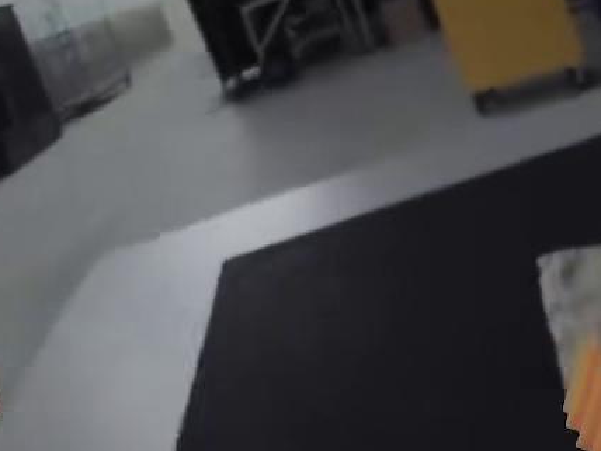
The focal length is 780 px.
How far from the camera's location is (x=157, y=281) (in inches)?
37.42

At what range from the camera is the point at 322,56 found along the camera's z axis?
22.350 feet

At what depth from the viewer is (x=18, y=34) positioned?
632.4cm

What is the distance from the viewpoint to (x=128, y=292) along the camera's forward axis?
0.946 meters

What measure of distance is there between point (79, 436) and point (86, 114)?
721.0 centimetres

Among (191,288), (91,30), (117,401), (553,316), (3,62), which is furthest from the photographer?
(91,30)

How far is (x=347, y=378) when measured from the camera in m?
0.581

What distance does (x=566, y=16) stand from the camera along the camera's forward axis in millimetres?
3459

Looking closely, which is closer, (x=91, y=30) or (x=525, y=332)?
(x=525, y=332)

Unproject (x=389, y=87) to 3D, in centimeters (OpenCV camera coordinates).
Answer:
(58.1, -89.3, 496.4)

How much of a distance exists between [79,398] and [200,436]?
193 millimetres

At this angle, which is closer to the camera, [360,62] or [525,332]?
[525,332]

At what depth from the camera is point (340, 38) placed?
668.2 centimetres

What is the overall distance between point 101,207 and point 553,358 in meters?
4.298

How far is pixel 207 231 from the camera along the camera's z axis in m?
1.078

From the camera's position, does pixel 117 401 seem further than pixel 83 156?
No

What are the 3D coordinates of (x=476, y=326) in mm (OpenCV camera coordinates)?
(136, 78, 580)

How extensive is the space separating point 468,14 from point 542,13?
0.375 metres

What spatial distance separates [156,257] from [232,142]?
3.981 meters

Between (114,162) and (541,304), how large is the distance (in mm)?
5328

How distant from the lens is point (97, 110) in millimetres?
7613

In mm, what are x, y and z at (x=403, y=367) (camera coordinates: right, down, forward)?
(77, 105, 566)

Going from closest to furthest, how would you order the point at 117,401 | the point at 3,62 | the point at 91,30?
the point at 117,401
the point at 3,62
the point at 91,30
